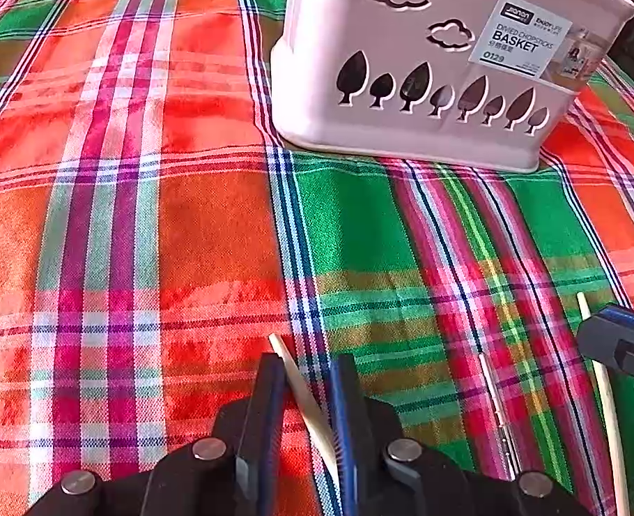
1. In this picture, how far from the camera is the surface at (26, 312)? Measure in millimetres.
115 millimetres
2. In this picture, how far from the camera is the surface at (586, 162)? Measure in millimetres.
221 millimetres
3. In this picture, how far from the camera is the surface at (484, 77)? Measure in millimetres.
162 millimetres
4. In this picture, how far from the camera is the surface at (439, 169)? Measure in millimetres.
192 millimetres
